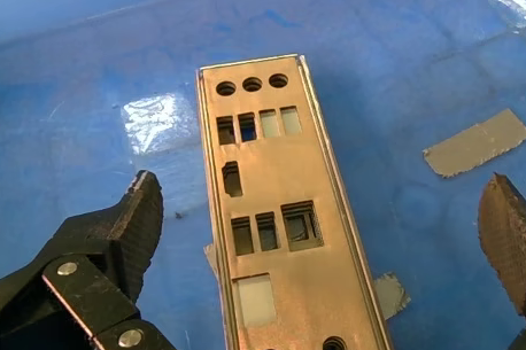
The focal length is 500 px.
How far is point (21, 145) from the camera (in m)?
0.220
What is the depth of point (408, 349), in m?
0.162
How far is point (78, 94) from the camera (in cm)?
23.5
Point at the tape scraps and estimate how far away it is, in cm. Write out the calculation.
Location: (474, 141)
Edges: (468, 127), (486, 162)
Size in the image = √((486 − 468)² + (162 − 127)²) = 39 px
Physical size ≈ 1.7 cm
Depth = focal length × physical size / size in the image = 500 × 1.7 / 39 = 21.8 cm
